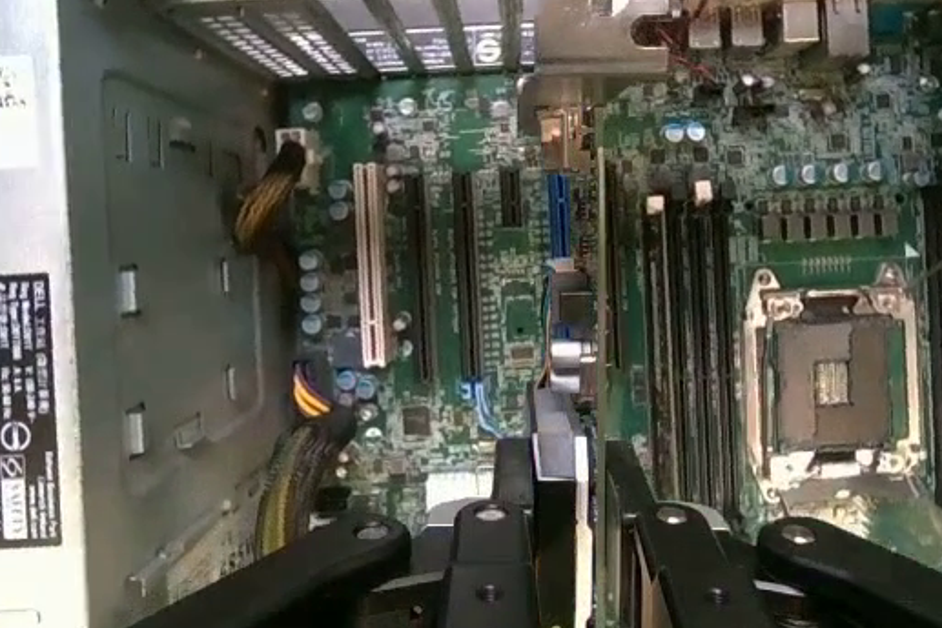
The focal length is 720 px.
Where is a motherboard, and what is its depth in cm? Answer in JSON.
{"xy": [789, 228], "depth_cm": 30.5}
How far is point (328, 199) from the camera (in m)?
0.31
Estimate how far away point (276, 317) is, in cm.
29.8
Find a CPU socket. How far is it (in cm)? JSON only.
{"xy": [829, 355], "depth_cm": 30.9}
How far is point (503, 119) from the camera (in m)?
0.31
